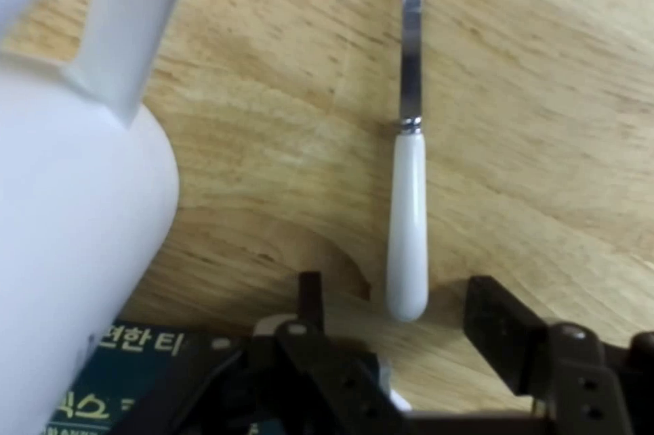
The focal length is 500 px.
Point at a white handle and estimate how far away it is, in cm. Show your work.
Location: (407, 227)
Edges: (407, 134), (407, 321)
Size in pixels = 321 - 134 = 187 px
Physical size ~ 6.1 cm
Distance = focal length * physical size / size in pixels = 500 * 6.1 / 187 = 16.3 cm
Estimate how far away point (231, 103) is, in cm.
14.8
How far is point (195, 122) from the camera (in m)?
0.150
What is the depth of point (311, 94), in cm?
14.6
